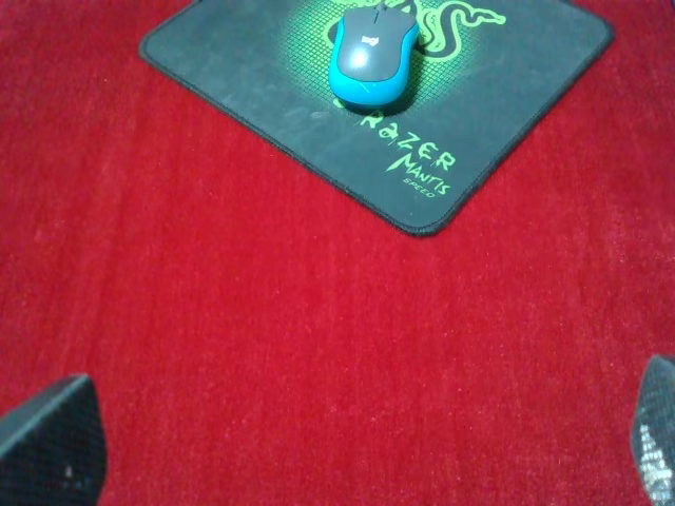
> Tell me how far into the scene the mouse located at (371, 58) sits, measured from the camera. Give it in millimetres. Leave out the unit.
426
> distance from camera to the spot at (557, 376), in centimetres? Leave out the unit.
35.2
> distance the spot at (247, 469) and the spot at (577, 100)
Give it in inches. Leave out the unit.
12.9
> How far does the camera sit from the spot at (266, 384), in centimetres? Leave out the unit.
35.3
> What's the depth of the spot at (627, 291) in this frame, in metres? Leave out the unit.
0.377
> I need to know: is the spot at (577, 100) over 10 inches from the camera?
yes
